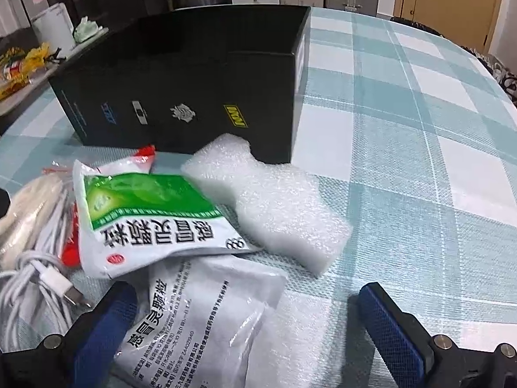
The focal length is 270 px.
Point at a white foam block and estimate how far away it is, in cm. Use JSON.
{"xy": [277, 202], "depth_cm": 12.6}
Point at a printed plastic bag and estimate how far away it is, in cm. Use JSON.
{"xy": [187, 348], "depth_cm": 10.4}
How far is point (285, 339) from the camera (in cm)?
10.8
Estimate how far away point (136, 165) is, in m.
0.149
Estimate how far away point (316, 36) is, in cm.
30.0
